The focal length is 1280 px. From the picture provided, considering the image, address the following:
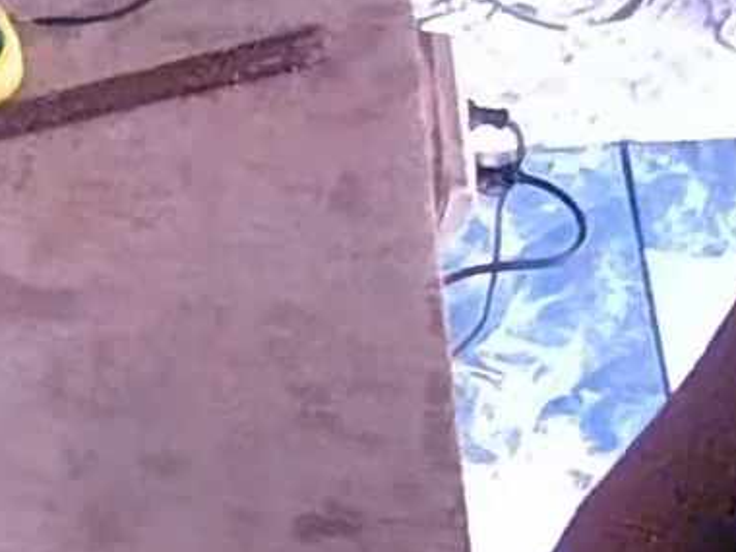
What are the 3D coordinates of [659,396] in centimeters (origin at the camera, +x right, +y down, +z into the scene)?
(35.4, 14.7, 159.3)

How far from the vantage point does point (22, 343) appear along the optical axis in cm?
73.7

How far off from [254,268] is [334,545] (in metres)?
0.176

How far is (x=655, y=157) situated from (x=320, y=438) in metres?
1.092

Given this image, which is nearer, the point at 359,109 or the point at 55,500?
the point at 55,500

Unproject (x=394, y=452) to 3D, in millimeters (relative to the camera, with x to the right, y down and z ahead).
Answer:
(15, 100, 725)

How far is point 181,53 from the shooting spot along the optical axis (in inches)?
32.93

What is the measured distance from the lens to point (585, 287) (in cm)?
160.8

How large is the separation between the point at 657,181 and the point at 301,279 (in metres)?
1.018

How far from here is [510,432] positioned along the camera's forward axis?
60.77 inches

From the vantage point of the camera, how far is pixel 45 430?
71.7 cm

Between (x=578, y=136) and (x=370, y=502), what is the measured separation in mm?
1136

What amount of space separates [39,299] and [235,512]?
0.174 m

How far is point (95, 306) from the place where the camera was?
749 mm

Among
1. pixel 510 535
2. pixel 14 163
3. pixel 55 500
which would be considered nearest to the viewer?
pixel 55 500

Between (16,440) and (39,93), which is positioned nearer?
(16,440)

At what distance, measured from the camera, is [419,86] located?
0.841m

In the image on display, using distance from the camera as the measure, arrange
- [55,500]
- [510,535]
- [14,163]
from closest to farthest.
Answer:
[55,500], [14,163], [510,535]

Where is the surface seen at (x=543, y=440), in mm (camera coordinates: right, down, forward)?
(208, 197, 1545)

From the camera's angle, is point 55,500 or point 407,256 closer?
point 55,500

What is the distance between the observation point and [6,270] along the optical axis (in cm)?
75.2

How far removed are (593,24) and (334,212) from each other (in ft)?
3.813

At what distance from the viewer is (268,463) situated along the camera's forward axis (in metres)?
0.718
